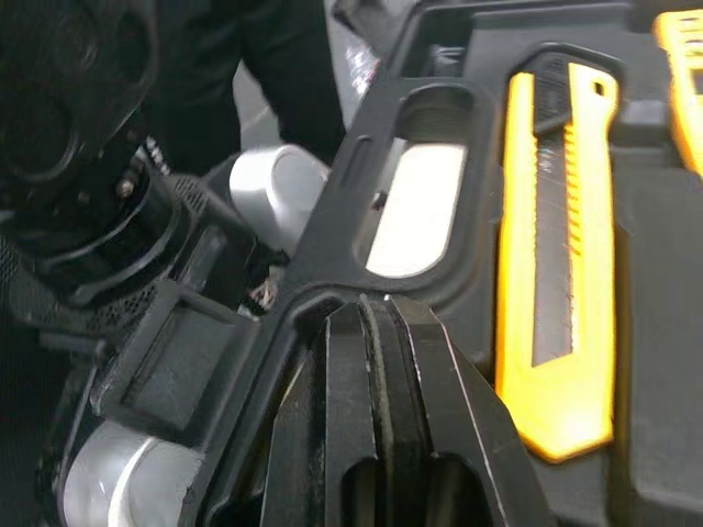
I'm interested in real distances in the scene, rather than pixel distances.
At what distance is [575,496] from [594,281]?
0.162 ft

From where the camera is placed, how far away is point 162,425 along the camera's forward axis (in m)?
0.094

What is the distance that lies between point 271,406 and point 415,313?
0.139ft

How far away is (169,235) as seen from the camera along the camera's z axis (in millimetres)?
261

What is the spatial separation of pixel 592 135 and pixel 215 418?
0.442 ft

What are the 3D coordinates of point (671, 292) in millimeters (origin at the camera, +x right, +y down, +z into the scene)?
(72, 6, 95)

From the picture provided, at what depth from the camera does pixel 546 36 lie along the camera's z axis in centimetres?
16.5

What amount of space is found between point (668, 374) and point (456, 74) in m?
0.140

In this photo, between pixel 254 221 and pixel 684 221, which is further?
pixel 254 221

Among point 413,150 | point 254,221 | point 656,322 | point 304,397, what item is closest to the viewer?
point 304,397

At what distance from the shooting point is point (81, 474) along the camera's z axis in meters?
0.237

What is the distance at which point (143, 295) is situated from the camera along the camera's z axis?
252 millimetres

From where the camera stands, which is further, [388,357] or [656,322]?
[656,322]

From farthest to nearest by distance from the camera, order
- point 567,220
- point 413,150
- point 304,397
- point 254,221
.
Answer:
point 254,221 > point 413,150 > point 567,220 > point 304,397

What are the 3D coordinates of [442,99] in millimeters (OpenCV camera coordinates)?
(34, -61, 157)

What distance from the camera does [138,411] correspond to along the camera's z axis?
0.093 m

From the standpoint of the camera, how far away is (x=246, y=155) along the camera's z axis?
0.345 metres

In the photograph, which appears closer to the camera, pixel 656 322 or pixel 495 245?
pixel 656 322

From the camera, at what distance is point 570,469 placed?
0.085 metres

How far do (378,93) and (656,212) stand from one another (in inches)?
3.78

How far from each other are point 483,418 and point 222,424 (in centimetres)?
6.0

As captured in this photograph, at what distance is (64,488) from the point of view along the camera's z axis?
237 millimetres

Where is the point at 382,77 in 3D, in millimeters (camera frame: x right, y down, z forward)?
(13, -73, 165)
